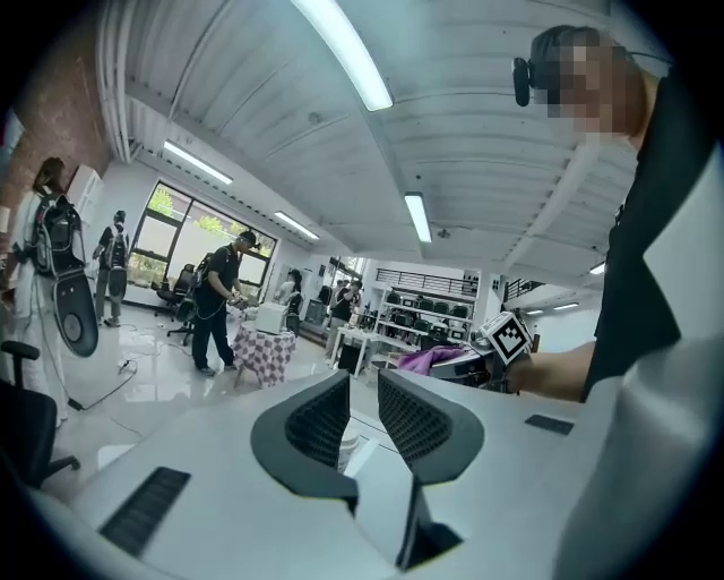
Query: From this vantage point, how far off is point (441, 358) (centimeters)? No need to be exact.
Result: 31
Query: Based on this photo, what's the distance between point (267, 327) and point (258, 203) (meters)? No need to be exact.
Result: 3.88
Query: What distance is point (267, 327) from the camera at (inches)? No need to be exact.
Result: 67
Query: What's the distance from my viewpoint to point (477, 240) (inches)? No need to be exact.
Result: 128
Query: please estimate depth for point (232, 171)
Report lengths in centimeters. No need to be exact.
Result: 252
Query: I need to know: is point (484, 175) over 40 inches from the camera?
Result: yes
